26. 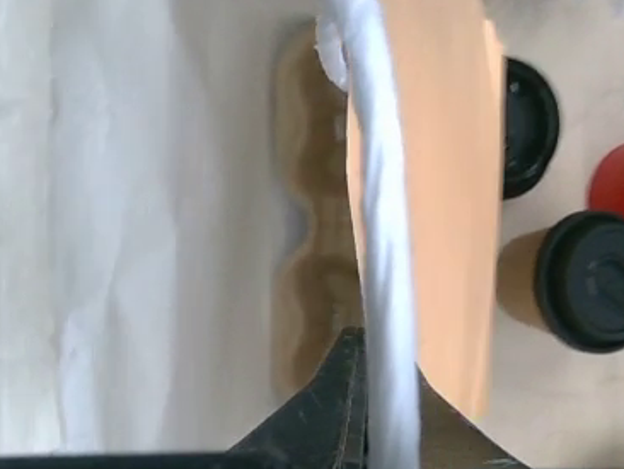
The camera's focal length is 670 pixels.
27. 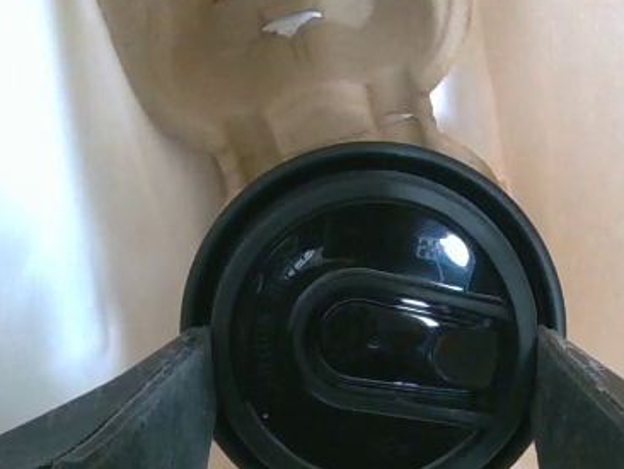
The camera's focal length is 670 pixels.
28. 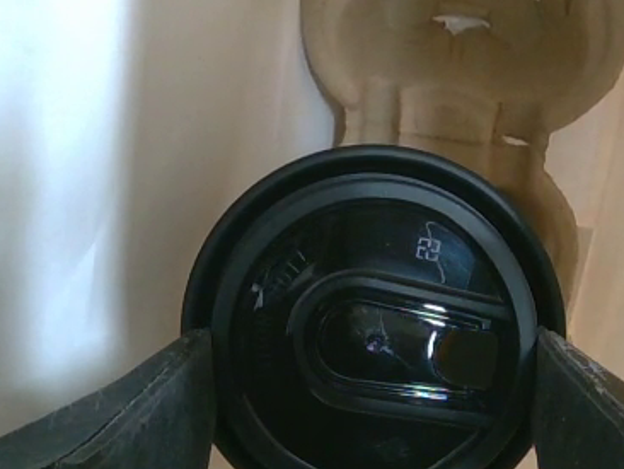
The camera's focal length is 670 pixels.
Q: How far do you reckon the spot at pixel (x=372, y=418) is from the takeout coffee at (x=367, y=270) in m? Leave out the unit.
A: 0.031
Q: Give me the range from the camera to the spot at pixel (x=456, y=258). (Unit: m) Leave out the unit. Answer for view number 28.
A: 0.134
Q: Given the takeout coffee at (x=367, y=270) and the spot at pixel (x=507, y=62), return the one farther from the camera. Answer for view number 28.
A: spot at pixel (x=507, y=62)
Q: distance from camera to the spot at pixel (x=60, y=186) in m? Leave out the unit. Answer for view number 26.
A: 0.395
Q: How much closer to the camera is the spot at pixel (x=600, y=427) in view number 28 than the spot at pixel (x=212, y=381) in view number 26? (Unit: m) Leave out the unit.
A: 0.309
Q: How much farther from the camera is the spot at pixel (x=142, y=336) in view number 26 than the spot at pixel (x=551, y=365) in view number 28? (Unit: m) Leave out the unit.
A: 0.275
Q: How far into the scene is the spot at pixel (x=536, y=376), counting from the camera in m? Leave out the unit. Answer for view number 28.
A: 0.130
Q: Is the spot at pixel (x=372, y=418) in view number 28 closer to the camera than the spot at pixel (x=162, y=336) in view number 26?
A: yes
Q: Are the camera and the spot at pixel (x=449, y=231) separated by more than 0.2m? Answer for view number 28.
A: no
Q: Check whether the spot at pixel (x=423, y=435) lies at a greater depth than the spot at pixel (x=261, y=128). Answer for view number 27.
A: no
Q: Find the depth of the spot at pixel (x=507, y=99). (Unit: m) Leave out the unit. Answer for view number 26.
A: 0.468
